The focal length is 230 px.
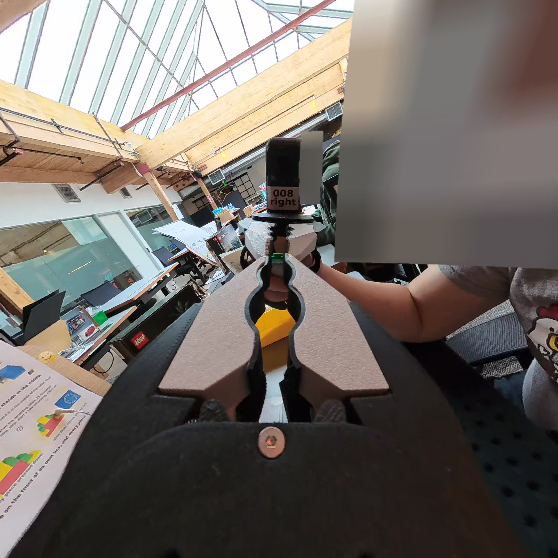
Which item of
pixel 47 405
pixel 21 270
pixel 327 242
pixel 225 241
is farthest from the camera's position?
pixel 21 270

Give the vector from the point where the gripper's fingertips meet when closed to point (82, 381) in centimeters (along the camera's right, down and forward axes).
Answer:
(-37.5, 21.0, 29.6)

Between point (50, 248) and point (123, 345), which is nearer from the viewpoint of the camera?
point (123, 345)

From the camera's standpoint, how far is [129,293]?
8.861 ft

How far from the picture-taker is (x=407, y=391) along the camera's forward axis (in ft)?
0.21

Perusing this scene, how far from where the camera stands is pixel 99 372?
9.041ft

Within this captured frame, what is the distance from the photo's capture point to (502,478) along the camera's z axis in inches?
9.47

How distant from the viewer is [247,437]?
0.167 feet

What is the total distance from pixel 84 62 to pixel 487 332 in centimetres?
689.5

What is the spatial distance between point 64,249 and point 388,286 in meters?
6.07

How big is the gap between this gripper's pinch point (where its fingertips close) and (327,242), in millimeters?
985

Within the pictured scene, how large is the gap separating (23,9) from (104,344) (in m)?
2.49

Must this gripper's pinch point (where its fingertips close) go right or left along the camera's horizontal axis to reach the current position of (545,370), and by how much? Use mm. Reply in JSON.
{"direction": "right", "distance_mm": 334}

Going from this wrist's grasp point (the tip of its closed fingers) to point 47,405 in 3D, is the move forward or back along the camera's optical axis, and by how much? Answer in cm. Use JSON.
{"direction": "forward", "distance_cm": 23.4}

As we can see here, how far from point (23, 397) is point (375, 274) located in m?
0.91

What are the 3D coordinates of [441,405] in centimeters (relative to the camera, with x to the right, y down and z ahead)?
(4.2, 3.3, 6.0)

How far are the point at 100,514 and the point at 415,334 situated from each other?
1.490 ft

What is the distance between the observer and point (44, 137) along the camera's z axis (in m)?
3.54

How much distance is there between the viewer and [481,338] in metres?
0.50

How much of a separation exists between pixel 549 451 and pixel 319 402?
1.135ft

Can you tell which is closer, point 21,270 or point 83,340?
point 83,340

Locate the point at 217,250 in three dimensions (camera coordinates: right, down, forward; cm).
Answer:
(-34.3, -16.2, 131.2)

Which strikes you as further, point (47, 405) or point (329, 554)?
point (47, 405)

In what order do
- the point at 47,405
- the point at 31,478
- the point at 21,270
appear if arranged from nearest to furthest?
the point at 31,478, the point at 47,405, the point at 21,270

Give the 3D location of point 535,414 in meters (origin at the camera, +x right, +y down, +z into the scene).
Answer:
(0.343, 0.182, 0.313)

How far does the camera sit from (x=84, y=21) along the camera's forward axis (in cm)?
390.9

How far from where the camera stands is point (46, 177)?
4739mm
